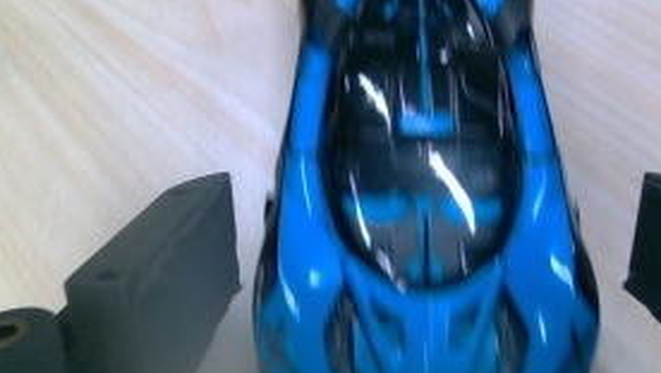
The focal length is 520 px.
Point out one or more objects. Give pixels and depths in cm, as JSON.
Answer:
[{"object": "car", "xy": [425, 206], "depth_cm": 10.7}]

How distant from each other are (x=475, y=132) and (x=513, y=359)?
0.155 feet

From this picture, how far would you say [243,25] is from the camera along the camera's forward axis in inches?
6.87

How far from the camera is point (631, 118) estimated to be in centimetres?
14.5

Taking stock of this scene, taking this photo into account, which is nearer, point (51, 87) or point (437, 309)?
point (437, 309)

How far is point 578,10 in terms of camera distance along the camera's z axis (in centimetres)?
16.9

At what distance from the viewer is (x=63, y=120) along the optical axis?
0.158 m

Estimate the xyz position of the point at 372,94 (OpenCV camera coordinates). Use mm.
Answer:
(10, -21, 118)

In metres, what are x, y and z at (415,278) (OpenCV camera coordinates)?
(0.017, 0.018, 0.102)

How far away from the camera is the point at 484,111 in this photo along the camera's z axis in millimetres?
113

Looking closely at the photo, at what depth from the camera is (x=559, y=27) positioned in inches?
6.53

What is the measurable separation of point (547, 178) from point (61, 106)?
138 millimetres

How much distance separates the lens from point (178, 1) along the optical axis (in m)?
0.183

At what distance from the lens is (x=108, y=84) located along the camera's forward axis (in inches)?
6.47

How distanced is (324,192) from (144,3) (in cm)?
11.4

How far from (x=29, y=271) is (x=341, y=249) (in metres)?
0.080

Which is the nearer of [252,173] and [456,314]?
[456,314]

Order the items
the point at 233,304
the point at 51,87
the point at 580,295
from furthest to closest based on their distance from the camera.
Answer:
1. the point at 51,87
2. the point at 233,304
3. the point at 580,295
